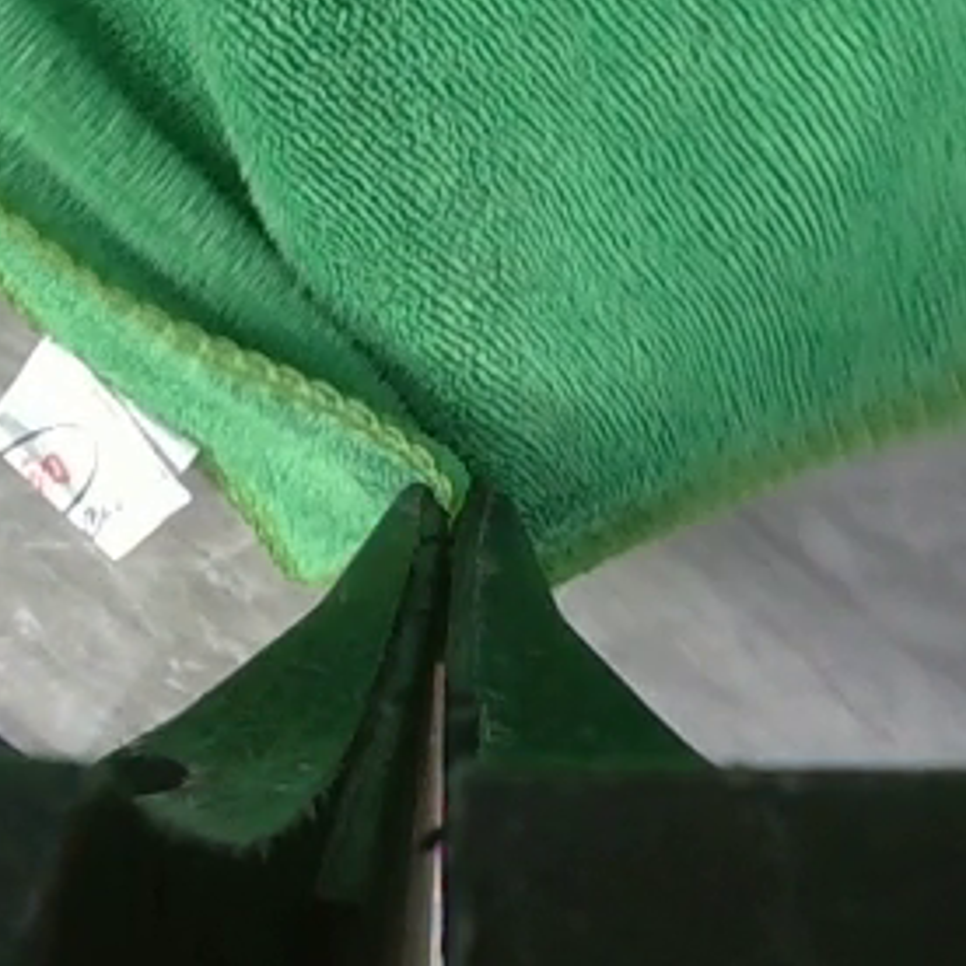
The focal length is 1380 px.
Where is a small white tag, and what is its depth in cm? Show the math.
Position in the image: (99, 460)
Opposite edges: (7, 391), (168, 515)
Apparent span = sqrt((168 - 7)^2 + (515 - 391)^2) = 203 px
Physical span ≈ 2.9 cm
Distance = focal length * physical span / apparent span = 1380 * 2.9 / 203 = 19.7 cm
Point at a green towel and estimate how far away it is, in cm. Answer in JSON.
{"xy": [621, 22], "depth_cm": 12.0}
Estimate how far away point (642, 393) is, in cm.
14.3
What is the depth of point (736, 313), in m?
0.134
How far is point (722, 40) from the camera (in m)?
0.118
